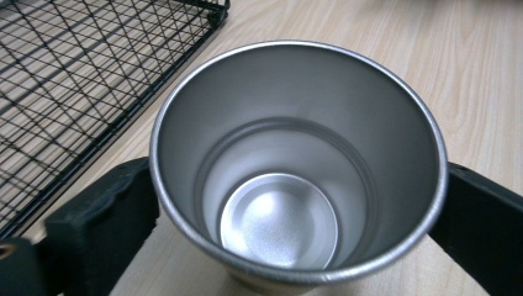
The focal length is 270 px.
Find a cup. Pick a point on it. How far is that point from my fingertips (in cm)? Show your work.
Where the fingertips would meet: pixel (284, 165), depth ~ 11.4 cm
Cup: pixel (296, 167), depth ~ 13.0 cm
Ahead = object depth - fingertip depth = 13.0 - 11.4 = 1.6 cm
Right of the fingertips ~ 0.7 cm
Down from the fingertips ~ 0.2 cm
Total distance = sqrt(ahead**2 + right**2 + down**2) = sqrt(1.6**2 + 0.7**2 + 0.2**2) = 1.8 cm
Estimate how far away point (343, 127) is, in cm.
10.9
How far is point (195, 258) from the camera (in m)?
0.133
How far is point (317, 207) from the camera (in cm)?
12.7
